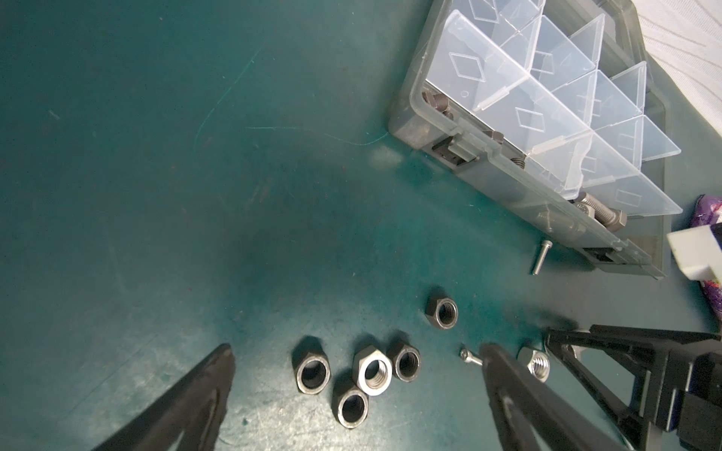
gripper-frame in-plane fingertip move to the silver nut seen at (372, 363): Right: 12 millimeters, down: 69 millimeters.
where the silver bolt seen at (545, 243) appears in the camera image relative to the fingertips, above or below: Above.
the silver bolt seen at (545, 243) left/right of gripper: Right.
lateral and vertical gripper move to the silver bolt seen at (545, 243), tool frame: Right: 188 millimeters, down: 43 millimeters.
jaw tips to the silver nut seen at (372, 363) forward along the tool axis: 49 millimeters.
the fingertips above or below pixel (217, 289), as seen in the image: Below.
